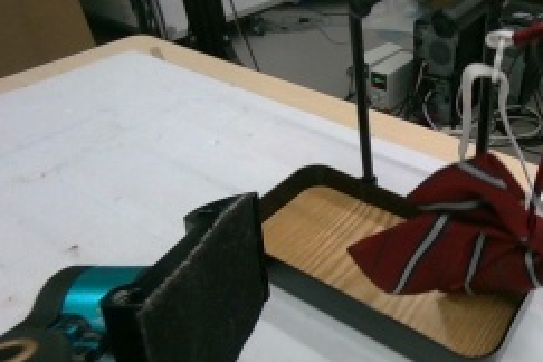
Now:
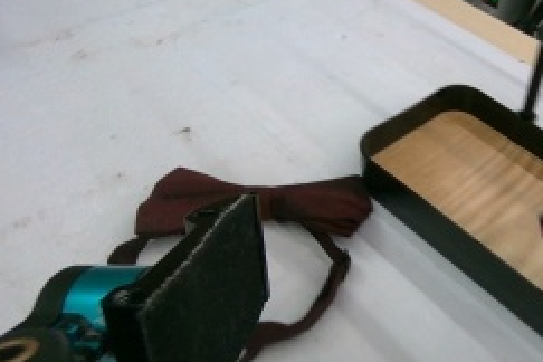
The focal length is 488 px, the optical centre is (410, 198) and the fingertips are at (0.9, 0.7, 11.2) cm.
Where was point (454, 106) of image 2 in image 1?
[312, 182]
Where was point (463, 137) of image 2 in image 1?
[322, 206]
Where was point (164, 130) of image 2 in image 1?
[52, 251]
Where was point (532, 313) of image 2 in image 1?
[388, 336]
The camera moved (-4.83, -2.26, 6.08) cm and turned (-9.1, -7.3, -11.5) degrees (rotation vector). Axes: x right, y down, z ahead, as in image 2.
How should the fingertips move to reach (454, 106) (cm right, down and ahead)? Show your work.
Match in image 1: (312, 182)
Lens distortion: small
Corrected for the turn = (312, 182) rotated by (9.1, 7.3, 11.5) degrees = (387, 91)
Disparity in x = 387 - 454 = -67 px
Pixels from centre = 387 - 410 = -23 px
Depth = (focal length * move right - pixels from centre * move ahead) / disparity = (488 * (-4.83) - (-23) * 6.08) / (-67) = (-2357.04 - (-139.84)) / (-67) = -2217.2 / (-67) = 33.1 cm
Right of the camera = (x - centre x) * depth / focal length = (454 - 410) * 33.1 / 488 = 3.0 cm
Down from the camera = (y - centre y) * depth / focal length = (106 - 198) * 33.1 / 488 = -6.2 cm
From the fingertips = (right, down, depth) - fingertips = (3.0, -6.2, 33.1) - (0.9, 0.7, 11.2) = (2.1, -6.9, 21.9) cm
Is that point where the fingertips would close? no
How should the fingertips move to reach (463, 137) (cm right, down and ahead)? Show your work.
Match in image 1: (322, 206)
Lens distortion: small
Corrected for the turn = (322, 206) rotated by (9.1, 7.3, 11.5) degrees = (392, 117)
Disparity in x = 392 - 463 = -71 px
Pixels from centre = 392 - 410 = -18 px
Depth = (focal length * move right - pixels from centre * move ahead) / disparity = (488 * (-4.83) - (-18) * 6.08) / (-71) = (-2357.04 - (-109.44)) / (-71) = -2247.6 / (-71) = 31.7 cm
Right of the camera = (x - centre x) * depth / focal length = (463 - 410) * 31.7 / 488 = 3.4 cm
Down from the camera = (y - centre y) * depth / focal length = (137 - 198) * 31.7 / 488 = -4.0 cm
From the fingertips = (right, down, depth) - fingertips = (3.4, -4.0, 31.7) - (0.9, 0.7, 11.2) = (2.5, -4.7, 20.5) cm
Is that point where the fingertips would close? no
